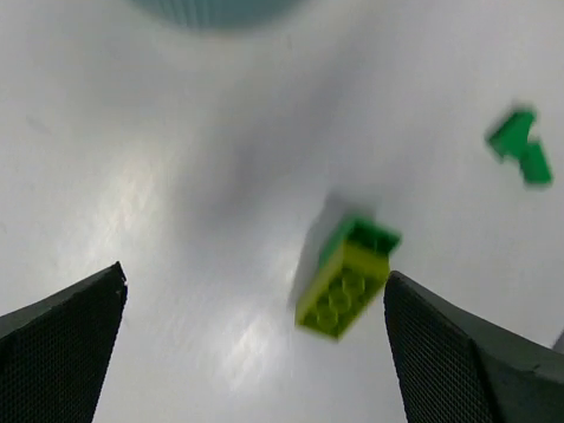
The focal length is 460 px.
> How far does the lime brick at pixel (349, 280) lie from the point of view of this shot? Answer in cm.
27.2 centimeters
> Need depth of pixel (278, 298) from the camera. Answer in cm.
30.8 centimeters
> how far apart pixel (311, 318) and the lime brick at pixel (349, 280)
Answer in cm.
3.9 centimeters
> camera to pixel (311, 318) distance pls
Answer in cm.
29.2 centimeters
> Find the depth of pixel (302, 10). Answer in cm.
28.9 centimeters
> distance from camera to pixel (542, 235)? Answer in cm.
33.0 centimeters
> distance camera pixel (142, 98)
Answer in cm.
28.1 centimeters
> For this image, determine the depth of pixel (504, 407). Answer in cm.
7.3 centimeters
